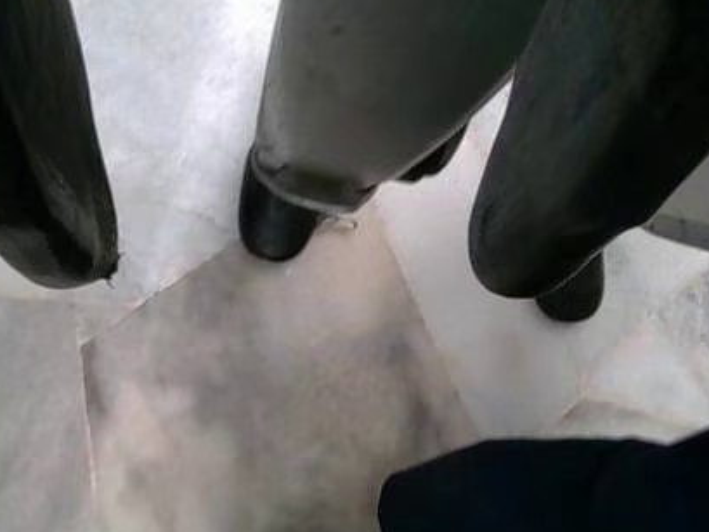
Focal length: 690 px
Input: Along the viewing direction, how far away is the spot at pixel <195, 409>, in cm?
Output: 59.0
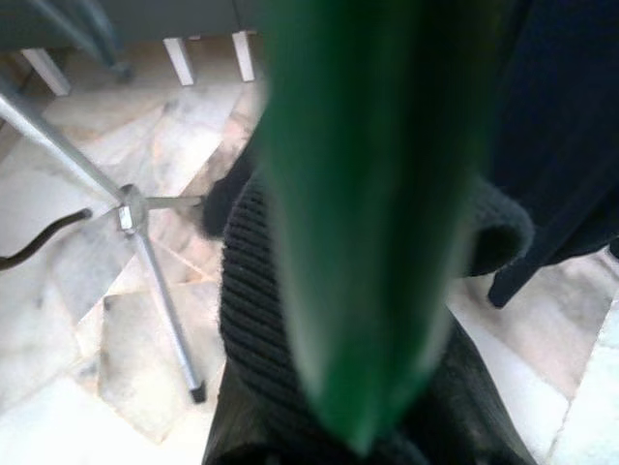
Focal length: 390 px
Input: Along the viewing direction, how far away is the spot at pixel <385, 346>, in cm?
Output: 6.3
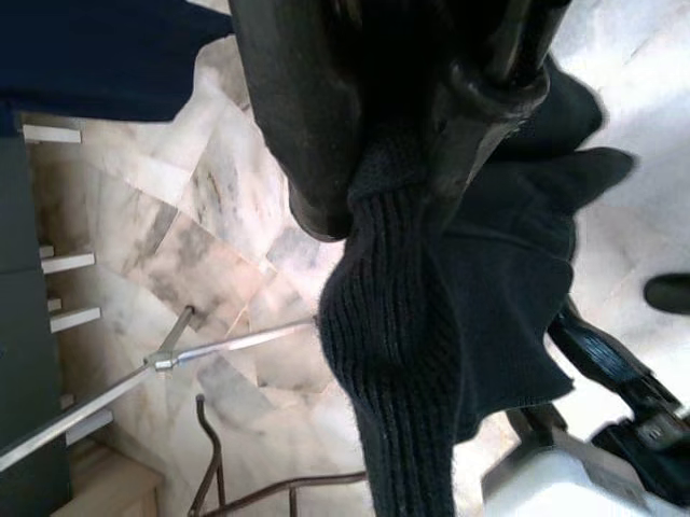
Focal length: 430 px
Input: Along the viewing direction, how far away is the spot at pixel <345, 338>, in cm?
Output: 6.1
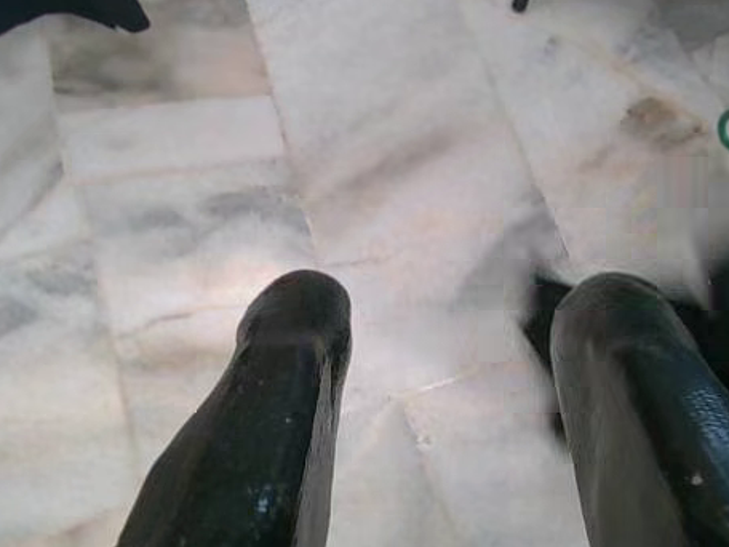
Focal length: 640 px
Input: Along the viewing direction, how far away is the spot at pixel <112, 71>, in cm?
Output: 96.5
